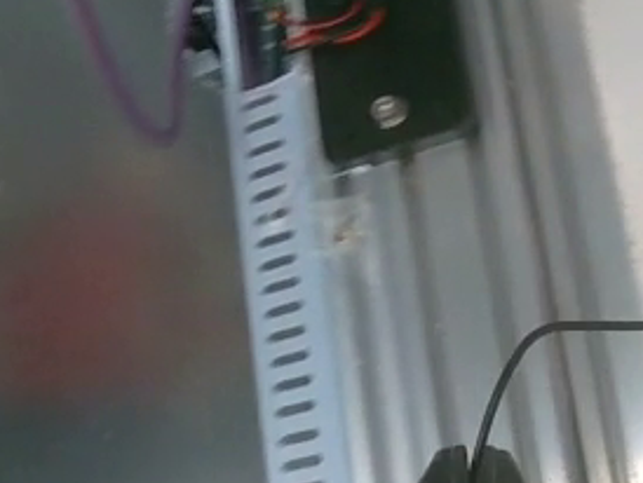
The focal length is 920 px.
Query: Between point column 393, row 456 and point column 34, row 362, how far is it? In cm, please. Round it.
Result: 19 cm
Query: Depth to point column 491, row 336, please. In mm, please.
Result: 354 mm
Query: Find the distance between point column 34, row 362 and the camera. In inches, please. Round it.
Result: 18 in
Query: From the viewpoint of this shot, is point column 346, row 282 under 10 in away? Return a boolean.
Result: false
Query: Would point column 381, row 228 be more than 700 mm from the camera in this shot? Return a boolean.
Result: false
